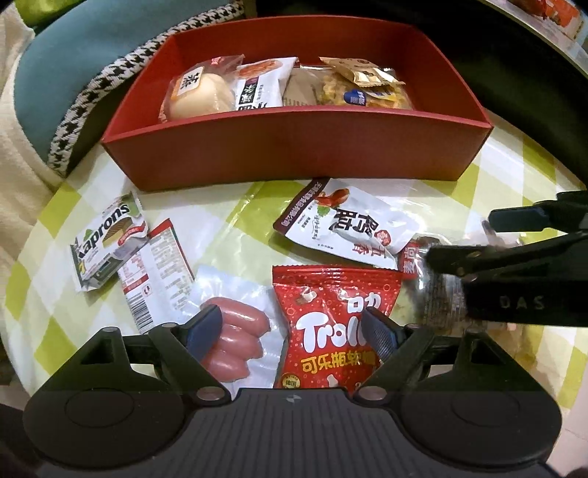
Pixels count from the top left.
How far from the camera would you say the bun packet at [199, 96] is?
18.8 centimeters, roughly.

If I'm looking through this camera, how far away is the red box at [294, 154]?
It's about 18.3 centimeters away.

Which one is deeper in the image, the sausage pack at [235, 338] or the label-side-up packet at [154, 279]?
The label-side-up packet.

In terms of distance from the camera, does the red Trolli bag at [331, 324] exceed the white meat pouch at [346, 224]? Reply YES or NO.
NO

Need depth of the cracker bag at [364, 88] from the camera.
Looks like 20.1 centimeters.

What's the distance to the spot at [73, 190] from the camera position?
Looks like 22.2 centimeters.

